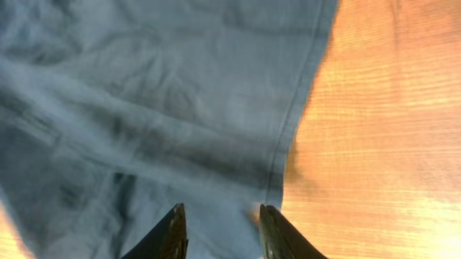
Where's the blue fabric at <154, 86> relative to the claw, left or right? left
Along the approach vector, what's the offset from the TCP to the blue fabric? 0.173 m
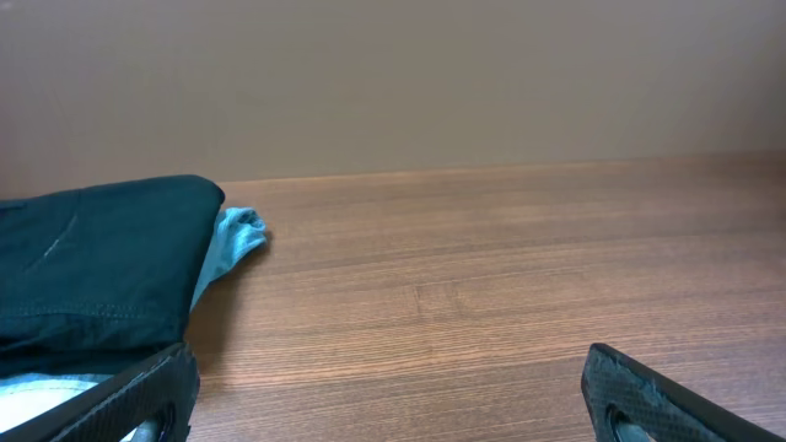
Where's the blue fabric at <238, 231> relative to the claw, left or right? left
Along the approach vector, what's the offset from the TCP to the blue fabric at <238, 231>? 0.294 m
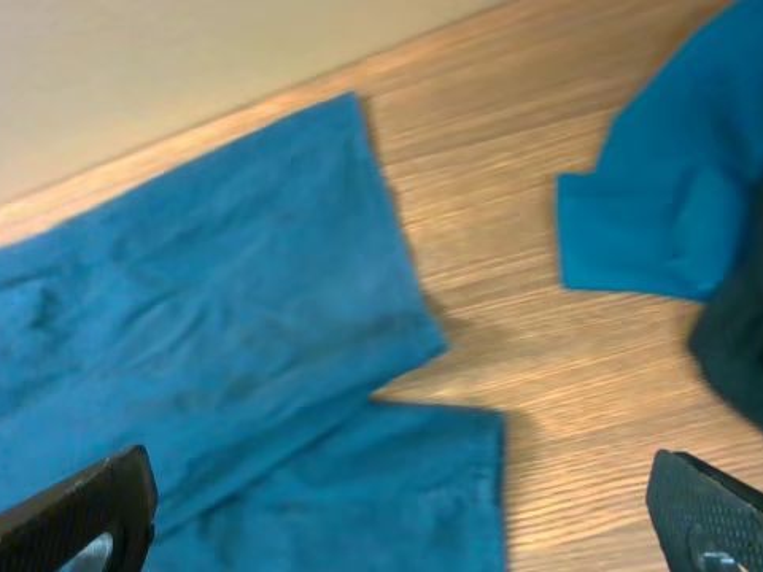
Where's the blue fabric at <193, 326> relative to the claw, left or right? left
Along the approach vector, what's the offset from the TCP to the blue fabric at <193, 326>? 0.253 m
